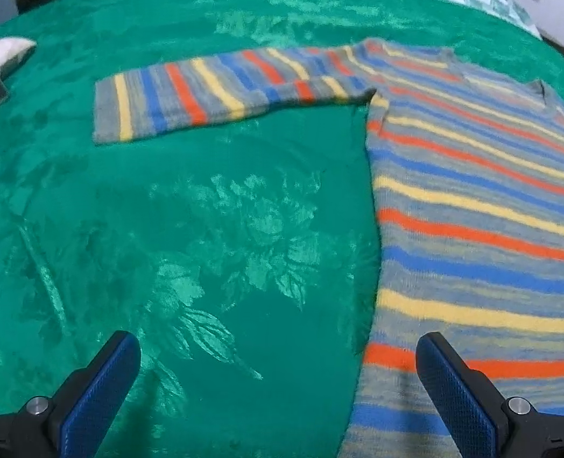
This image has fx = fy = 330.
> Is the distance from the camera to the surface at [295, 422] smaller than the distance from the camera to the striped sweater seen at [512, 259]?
Yes
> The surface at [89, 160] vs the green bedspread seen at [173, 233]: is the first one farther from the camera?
Yes
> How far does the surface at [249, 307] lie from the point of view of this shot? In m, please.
Approximately 0.148 meters
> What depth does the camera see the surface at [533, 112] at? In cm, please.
Approximately 29.3 centimeters
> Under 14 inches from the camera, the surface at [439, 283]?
Yes
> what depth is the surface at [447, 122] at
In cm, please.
Approximately 25.2 centimeters
